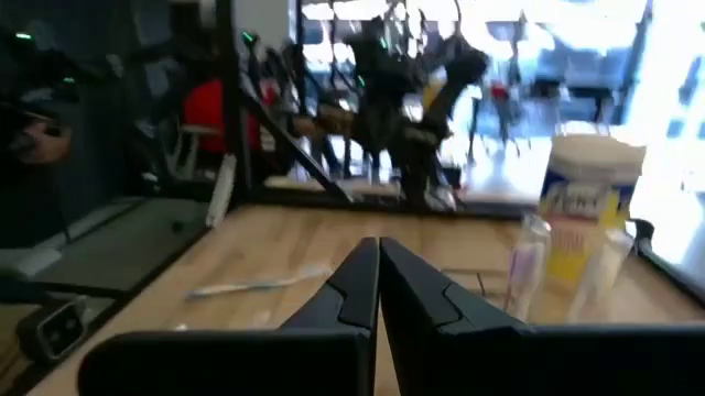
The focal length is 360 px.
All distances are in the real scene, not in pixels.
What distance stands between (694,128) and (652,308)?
4747 millimetres

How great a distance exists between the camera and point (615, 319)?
43.5 centimetres

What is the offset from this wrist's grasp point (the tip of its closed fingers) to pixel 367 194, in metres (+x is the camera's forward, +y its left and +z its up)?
(0.661, -0.025, 0.019)

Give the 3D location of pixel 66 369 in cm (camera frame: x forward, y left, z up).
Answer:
(35.9, 28.7, -17.7)

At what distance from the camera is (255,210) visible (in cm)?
73.3

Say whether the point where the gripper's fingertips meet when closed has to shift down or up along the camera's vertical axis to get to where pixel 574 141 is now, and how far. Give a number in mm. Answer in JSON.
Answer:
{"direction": "up", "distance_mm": 85}

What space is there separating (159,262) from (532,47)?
4419 millimetres

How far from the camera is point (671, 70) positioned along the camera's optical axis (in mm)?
3705

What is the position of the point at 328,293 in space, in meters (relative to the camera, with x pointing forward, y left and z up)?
(0.070, 0.004, -0.019)

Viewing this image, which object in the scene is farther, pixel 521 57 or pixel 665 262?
pixel 521 57

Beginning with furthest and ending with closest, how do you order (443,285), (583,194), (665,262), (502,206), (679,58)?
(679,58) > (502,206) > (665,262) > (583,194) > (443,285)

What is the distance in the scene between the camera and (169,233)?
2.086 feet

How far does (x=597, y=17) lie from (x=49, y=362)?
4.87 meters

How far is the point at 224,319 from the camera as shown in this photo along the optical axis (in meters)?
0.43

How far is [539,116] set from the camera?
156.08 inches

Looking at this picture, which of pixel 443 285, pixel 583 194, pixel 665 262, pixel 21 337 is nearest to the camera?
pixel 443 285

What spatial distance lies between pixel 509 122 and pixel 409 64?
13.022ft

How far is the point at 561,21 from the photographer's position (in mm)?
3785

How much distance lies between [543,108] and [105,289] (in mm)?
4377

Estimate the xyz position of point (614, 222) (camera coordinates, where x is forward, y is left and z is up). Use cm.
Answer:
(44.4, -33.0, -3.6)

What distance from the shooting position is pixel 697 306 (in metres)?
0.46

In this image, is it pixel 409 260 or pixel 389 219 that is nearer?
pixel 409 260

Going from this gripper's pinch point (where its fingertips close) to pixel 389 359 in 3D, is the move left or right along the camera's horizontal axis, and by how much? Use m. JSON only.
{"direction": "right", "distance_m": 0.030}

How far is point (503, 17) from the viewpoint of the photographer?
387.3 cm

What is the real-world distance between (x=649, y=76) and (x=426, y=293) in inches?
197.64

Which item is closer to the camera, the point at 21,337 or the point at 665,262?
the point at 21,337

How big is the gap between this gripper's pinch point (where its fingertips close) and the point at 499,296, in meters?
0.43
